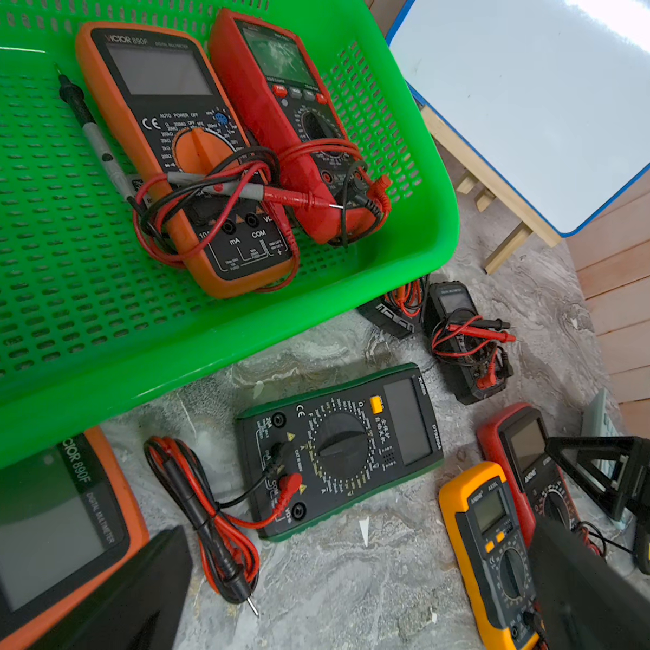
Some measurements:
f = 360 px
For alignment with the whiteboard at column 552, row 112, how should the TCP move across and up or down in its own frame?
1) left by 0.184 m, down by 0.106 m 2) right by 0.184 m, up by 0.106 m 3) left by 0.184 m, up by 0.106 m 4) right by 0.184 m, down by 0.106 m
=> 2
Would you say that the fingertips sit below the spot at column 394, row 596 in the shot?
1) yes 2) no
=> 2
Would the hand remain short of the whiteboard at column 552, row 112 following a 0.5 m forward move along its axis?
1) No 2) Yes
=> 1
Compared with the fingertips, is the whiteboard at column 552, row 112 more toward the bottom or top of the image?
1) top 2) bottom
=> 1
